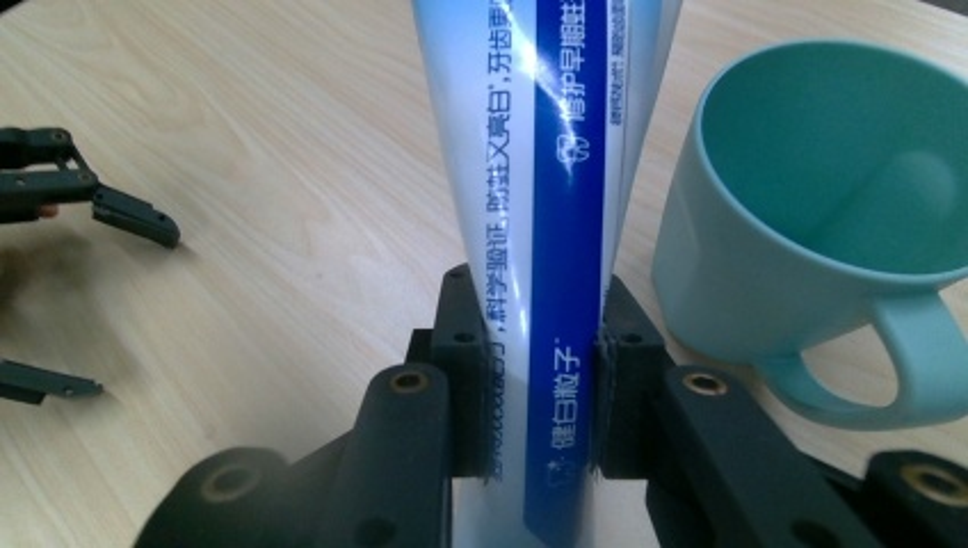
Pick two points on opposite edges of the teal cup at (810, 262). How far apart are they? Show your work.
Actual size ≈ 12.4 cm
Edges: (810, 42), (810, 416)
Size in pixels = 416 - 42 = 374 px
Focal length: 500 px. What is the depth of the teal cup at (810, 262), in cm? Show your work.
Distance from the camera = focal length · actual size / size in pixels = 500 · 12.4 / 374 = 16.6 cm
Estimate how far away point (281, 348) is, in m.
0.236
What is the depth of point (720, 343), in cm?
19.6
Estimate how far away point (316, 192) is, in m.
0.278
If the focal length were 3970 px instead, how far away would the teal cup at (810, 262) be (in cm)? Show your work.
Distance from the camera = focal length · actual size / size in pixels = 3970 · 12.4 / 374 = 131.6 cm
